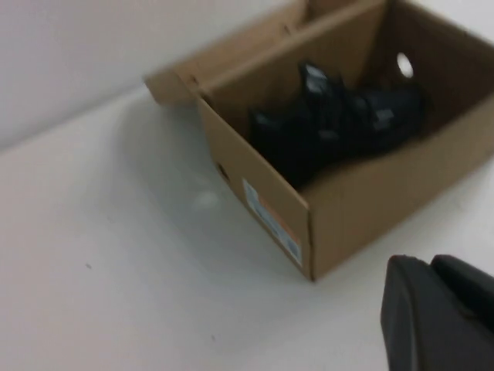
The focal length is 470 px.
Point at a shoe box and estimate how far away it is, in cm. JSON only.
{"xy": [378, 42], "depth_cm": 66.3}
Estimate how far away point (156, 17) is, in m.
0.722
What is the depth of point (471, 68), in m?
0.578
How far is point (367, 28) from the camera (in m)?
0.637
